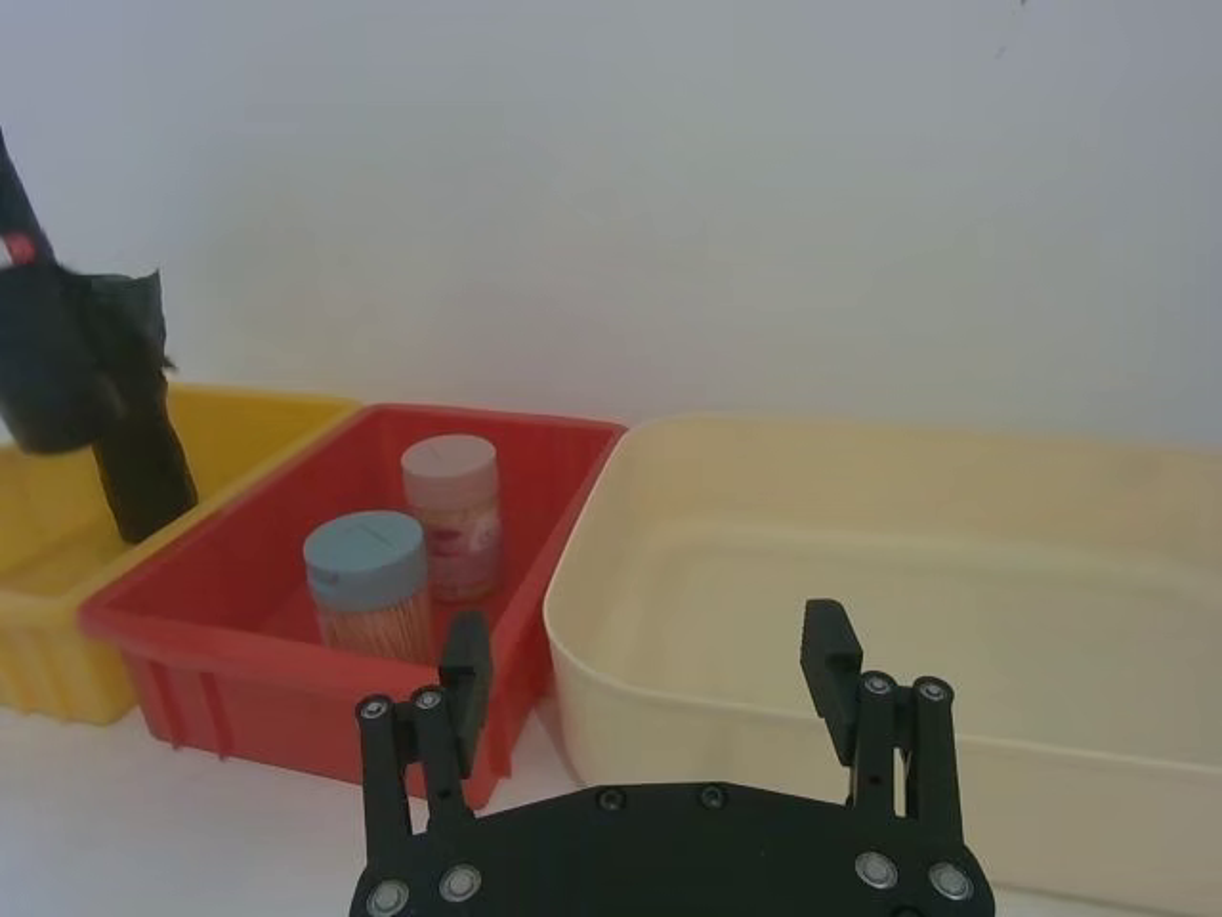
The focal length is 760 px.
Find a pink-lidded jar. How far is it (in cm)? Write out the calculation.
Position in the image: (451, 482)
Opposite edges: (445, 437), (468, 598)
Size in the image = √((468 − 445)² + (598 − 437)²) = 163 px
True size ≈ 8.8 cm
Distance from the camera = focal length × true size / size in the image = 760 × 8.8 / 163 = 41.0 cm
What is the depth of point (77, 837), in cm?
28.5
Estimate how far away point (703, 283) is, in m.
0.493
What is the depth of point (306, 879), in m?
0.270
